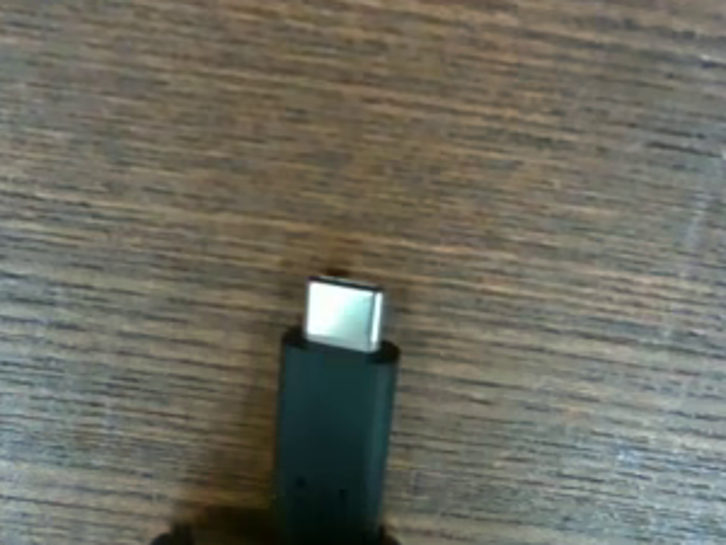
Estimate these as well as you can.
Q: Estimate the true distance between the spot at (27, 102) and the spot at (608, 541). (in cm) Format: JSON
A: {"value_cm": 8.2}
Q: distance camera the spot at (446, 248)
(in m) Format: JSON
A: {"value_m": 0.083}
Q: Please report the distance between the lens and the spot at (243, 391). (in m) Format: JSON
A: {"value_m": 0.087}
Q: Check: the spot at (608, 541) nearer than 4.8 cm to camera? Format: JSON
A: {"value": false}
